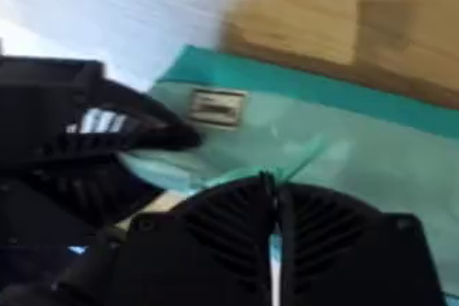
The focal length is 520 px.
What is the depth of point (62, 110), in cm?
22.4
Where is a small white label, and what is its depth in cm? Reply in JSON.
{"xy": [216, 105], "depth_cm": 26.7}
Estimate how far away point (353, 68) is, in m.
0.270
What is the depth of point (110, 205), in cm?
26.2
